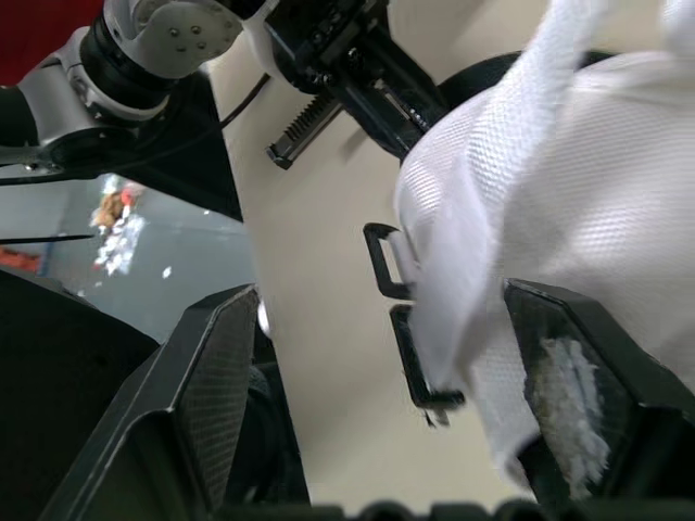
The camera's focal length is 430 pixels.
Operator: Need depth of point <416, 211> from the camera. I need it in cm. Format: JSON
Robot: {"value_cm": 13.4}
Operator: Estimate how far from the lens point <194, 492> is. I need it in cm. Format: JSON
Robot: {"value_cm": 6.6}
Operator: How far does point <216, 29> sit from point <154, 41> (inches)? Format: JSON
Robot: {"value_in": 1.4}
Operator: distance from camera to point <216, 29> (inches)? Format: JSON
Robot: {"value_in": 9.2}
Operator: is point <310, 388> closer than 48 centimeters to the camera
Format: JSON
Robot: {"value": true}
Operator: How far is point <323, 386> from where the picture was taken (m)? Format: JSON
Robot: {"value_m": 0.229}
